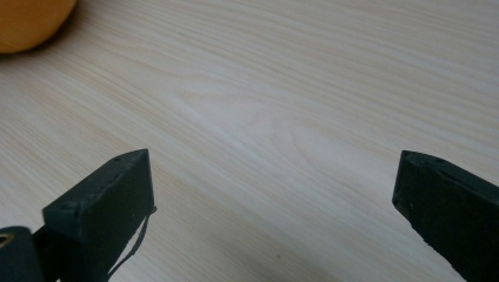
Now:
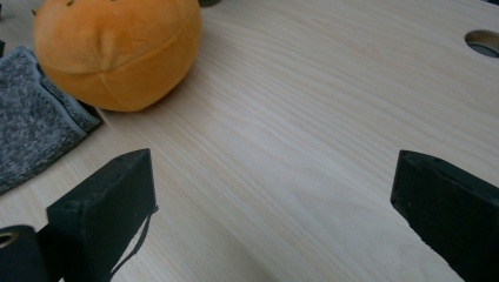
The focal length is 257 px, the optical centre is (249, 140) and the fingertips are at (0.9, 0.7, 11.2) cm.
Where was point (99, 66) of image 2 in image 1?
out of view
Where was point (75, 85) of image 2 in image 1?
out of view
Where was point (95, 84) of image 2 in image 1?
out of view
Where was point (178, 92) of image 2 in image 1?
[66, 32]
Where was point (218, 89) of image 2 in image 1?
[117, 28]
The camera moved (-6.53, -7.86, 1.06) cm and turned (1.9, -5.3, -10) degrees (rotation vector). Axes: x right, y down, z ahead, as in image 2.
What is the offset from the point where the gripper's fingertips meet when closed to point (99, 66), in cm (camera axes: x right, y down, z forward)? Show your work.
Match in image 1: out of view, so can't triangulate
Estimated depth ≈ 16.9 cm
Right of the camera = (x − centre x) × depth ÷ focal length = (99 − 249) × 16.9 ÷ 257 = -9.9 cm
Down from the camera = (y − centre y) × depth ÷ focal length = (66 − 140) × 16.9 ÷ 257 = -4.9 cm
Offset = (right, down, depth) − fingertips = (-9.9, -4.9, 16.9) − (0.9, 0.7, 11.2) = (-10.8, -5.6, 5.7) cm
Would the fingertips close on that exact spot? no
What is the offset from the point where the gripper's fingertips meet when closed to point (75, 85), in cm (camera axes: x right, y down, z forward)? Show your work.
Match in image 1: out of view, so can't triangulate
Estimated depth ≈ 17.8 cm
Right of the camera = (x − centre x) × depth ÷ focal length = (75 − 249) × 17.8 ÷ 257 = -12.1 cm
Down from the camera = (y − centre y) × depth ÷ focal length = (85 − 140) × 17.8 ÷ 257 = -3.8 cm
Offset = (right, down, depth) − fingertips = (-12.1, -3.8, 17.8) − (0.9, 0.7, 11.2) = (-13.0, -4.5, 6.6) cm
Would the fingertips close on that exact spot? no
